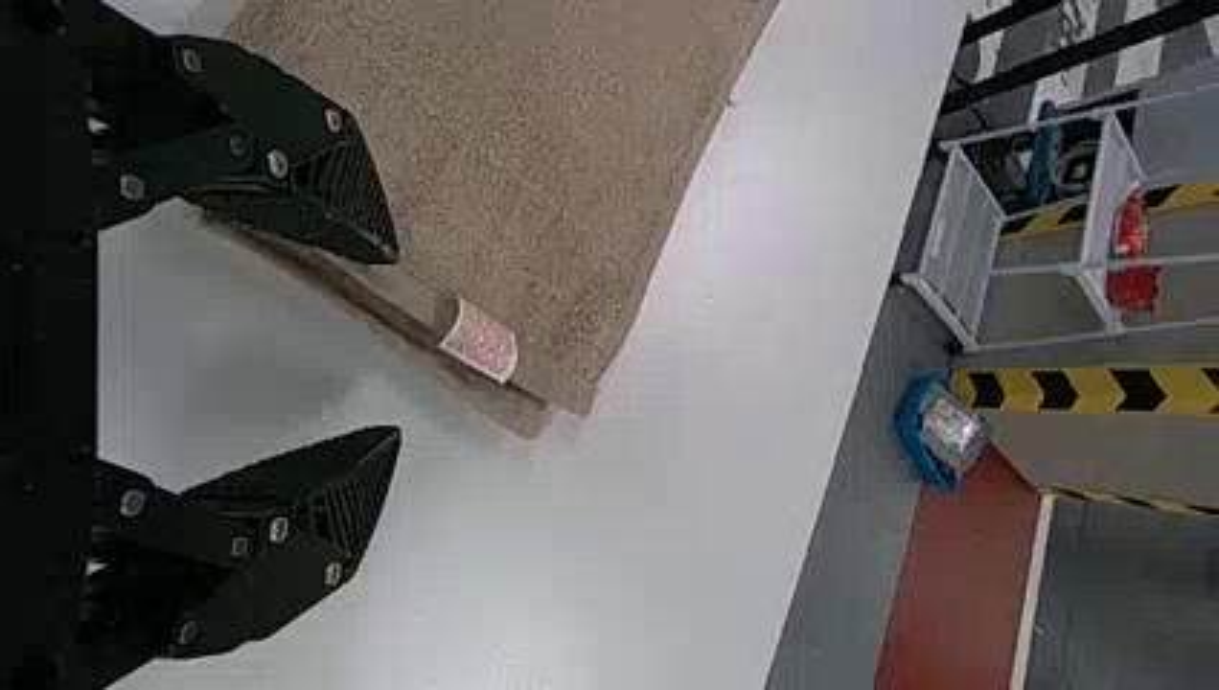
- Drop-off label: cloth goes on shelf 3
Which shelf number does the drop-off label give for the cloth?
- Shelf 3
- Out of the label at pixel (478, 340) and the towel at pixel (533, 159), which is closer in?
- The label
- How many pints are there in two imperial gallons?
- There are 16 pints in two imperial gallons.
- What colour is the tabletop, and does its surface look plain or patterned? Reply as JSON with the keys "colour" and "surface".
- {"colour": "white", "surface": "plain"}
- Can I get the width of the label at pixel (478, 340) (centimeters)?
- Approximately 1.9 cm
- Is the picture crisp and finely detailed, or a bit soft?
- A bit soft
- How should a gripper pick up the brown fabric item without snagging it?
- Pinch a folded edge gently
